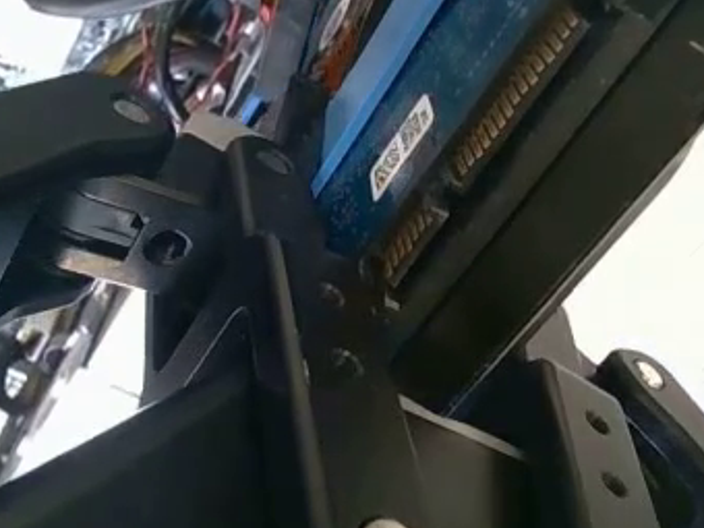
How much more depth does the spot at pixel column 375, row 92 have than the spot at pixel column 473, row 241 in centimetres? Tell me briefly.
It's 2.0cm deeper.

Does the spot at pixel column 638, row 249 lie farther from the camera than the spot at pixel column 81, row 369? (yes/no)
Yes.

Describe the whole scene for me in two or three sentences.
Black mechanical gripper parts fill much of the view, close to a dark device with a blue board and a row of metal contacts. A bright blue strip runs along the board. Behind it, there is a cluttered area with coloured wires against a bright, pale background.

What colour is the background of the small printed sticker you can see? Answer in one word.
White

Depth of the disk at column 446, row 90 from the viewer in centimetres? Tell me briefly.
The depth is 11.0cm.

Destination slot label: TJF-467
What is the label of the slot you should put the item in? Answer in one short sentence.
The slot label is TJF-467.

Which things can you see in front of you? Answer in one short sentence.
I can see black gripper parts, a blue board with metal connector contacts, a bright blue strip and some wires.

